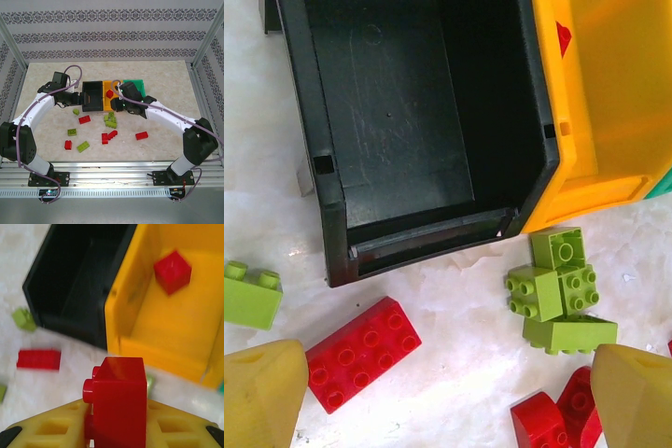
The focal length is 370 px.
1. Please tell me whether the black bin located at x=331, y=168 or the point at x=228, y=346 is farther from the camera.
The point at x=228, y=346, by depth.
2. Compute the depth of the point at x=466, y=384 in camera coordinates.
Around 0.254 m.
3. Is the point at x=466, y=358 less than 0.12 m away from where the picture was taken?
nope
4. What is the true 3D distance from the point at x=228, y=346 to the black bin located at x=331, y=168?
My estimate is 0.124 m.
5. Check which of the point at x=516, y=19 and the point at x=396, y=397 is farther from the camera.
The point at x=396, y=397 lies farther out.
